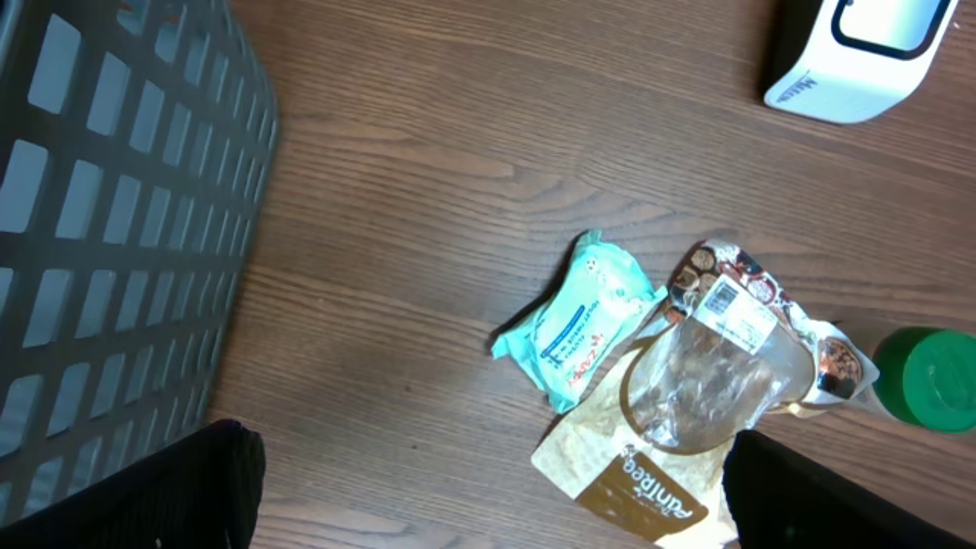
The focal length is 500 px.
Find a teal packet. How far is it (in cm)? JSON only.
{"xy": [557, 343], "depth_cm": 35.4}
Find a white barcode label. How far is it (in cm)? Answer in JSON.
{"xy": [729, 311], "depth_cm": 35.7}
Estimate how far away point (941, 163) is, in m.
0.413
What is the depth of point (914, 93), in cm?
41.3
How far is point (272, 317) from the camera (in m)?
0.373
